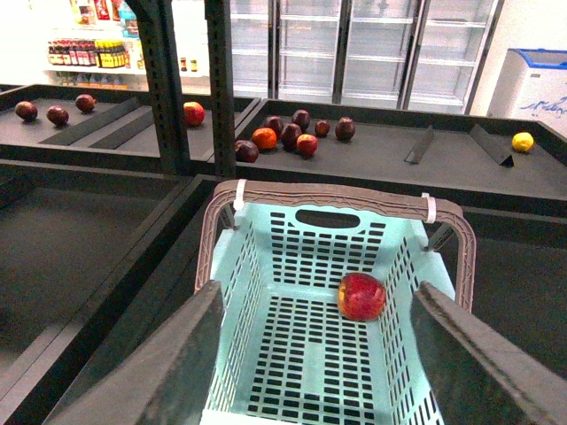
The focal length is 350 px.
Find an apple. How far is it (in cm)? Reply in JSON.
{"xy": [361, 295], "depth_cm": 56.8}
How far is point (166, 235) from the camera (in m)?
0.73
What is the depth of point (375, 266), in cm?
60.7
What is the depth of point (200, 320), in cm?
7.9
